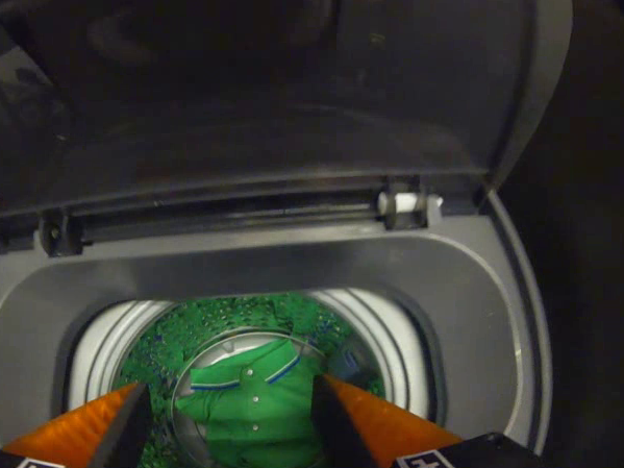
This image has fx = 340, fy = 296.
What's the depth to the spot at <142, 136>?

0.159 meters.

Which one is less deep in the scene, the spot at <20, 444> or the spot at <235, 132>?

The spot at <20, 444>.

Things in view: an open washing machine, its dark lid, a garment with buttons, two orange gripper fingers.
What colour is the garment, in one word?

Green

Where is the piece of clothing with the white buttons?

Inside the washing machine drum

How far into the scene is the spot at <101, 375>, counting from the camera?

0.206 meters.

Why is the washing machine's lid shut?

The lid isn't shut; it is standing open.

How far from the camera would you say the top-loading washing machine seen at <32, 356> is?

0.162 meters.

